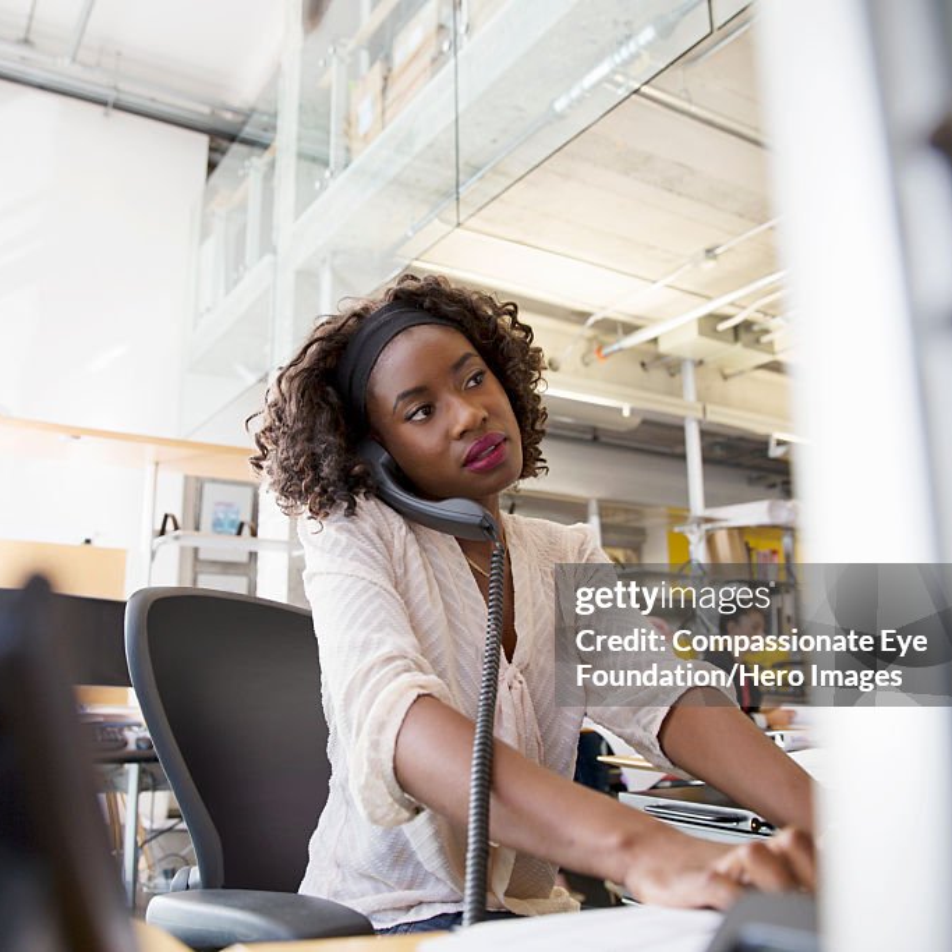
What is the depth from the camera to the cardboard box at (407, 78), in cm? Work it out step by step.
Opposite edges: (433, 50), (384, 103)
Actual size across the view ≈ 28.5 cm
Apparent size = sqrt((433 - 384)^2 + (103 - 50)^2) = 72 px
Focal length ≈ 950 px
Distance from the camera = focal length * actual size / apparent size = 950 * 28.5 / 72 = 376.0 cm
